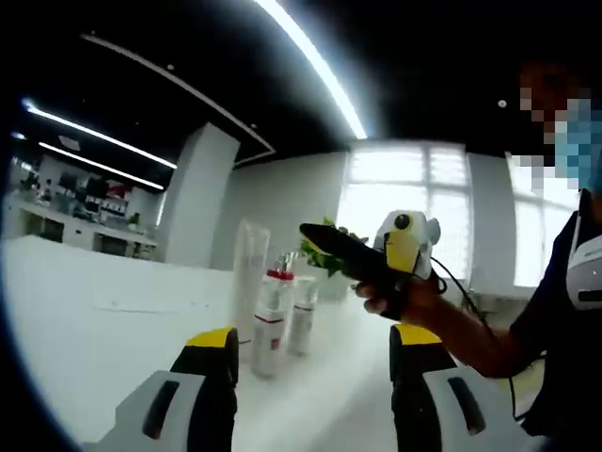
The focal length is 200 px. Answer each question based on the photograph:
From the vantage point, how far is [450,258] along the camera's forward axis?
1883mm

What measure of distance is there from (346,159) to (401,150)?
0.820m

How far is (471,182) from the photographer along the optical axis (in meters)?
1.811

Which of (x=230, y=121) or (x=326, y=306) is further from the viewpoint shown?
(x=230, y=121)

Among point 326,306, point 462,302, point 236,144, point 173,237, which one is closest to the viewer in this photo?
point 326,306

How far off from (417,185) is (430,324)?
2464mm

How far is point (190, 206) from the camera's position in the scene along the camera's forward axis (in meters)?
2.308

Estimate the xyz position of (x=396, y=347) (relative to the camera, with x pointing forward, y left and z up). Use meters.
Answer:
(0.083, -0.043, -0.055)

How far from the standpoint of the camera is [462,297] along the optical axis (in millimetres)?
1676

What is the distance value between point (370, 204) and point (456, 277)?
4.684 feet

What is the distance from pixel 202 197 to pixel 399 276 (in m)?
2.812

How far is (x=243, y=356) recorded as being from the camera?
0.722 feet

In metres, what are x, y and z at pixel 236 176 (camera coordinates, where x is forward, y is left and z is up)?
(3.888, 1.562, 1.290)

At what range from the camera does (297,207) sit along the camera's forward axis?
2.970 m

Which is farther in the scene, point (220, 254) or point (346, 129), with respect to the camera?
point (220, 254)

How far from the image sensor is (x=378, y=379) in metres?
0.221

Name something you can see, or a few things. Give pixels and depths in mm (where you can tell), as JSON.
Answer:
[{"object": "tall clear tube", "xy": [246, 272]}, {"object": "white bench", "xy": [85, 320]}, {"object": "red-capped bottle", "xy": [271, 314], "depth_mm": 204}]

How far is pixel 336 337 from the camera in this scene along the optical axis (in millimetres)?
390
